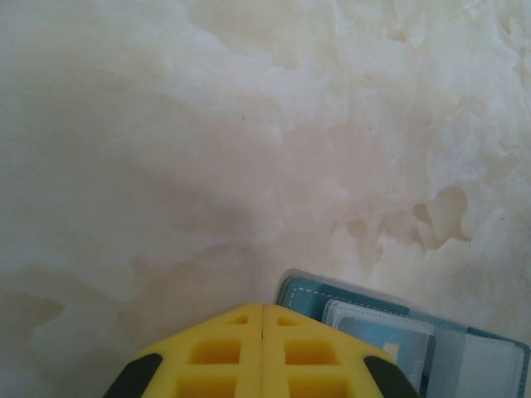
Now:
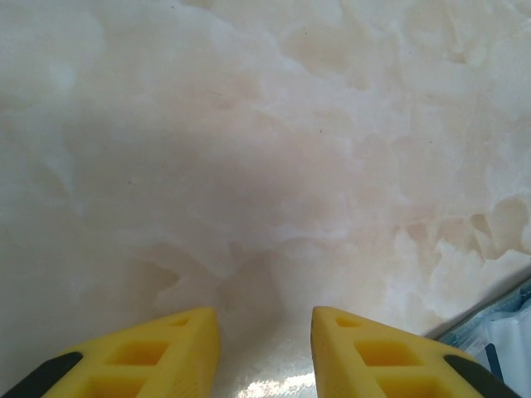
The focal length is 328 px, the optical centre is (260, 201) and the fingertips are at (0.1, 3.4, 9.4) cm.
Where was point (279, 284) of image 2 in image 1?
[196, 300]
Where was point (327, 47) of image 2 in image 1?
[249, 18]
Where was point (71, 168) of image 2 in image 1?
out of view
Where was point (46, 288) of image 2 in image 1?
out of view
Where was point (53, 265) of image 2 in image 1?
out of view
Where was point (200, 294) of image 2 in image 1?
[94, 324]
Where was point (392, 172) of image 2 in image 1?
[329, 163]
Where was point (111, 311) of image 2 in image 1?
out of view
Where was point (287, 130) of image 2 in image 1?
[201, 118]
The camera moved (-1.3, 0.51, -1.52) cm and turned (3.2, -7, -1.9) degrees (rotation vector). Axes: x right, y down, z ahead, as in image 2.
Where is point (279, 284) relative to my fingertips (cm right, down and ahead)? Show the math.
Same point in image 1: (196, 300)
Lens distortion: small
Without the rotation = (196, 300) rotated by (-3.2, 7, 1.9) degrees = (233, 317)
Parallax in x = 233 - 279 = -46 px
Pixels from centre = 233 - 260 = -27 px
Depth = (focal length × move right - pixels from centre × move ahead) / parallax = (328 × (-1.3) - (-27) × (-1.52)) / (-46) = (-426.4 - 41.04) / (-46) = -467.44 / (-46) = 10.2 cm
Right of the camera = (x - centre x) × depth / focal length = (279 - 260) × 10.2 / 328 = 0.6 cm
Down from the camera = (y - centre y) × depth / focal length = (284 - 201) × 10.2 / 328 = 2.6 cm
Offset = (right, down, depth) - fingertips = (0.6, 2.6, 10.2) - (0.1, 3.4, 9.4) = (0.5, -0.8, 0.8) cm
Is that point where the fingertips would close? maybe
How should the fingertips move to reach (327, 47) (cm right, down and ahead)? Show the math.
Same point in image 1: (249, 18)
Lens distortion: small
Without the rotation = (249, 18) rotated by (-3.2, 7, 1.9) degrees = (295, 41)
Parallax in x = 295 - 327 = -32 px
Pixels from centre = 295 - 260 = 35 px
Depth = (focal length × move right - pixels from centre × move ahead) / parallax = (328 × (-1.3) - 35 × (-1.52)) / (-32) = (-426.4 - (-53.2)) / (-32) = -373.2 / (-32) = 11.7 cm
Right of the camera = (x - centre x) × depth / focal length = (327 - 260) × 11.7 / 328 = 2.4 cm
Down from the camera = (y - centre y) × depth / focal length = (47 - 201) × 11.7 / 328 = -5.5 cm
Offset = (right, down, depth) - fingertips = (2.4, -5.5, 11.7) - (0.1, 3.4, 9.4) = (2.3, -8.9, 2.3) cm
Is that point where the fingertips would close? no
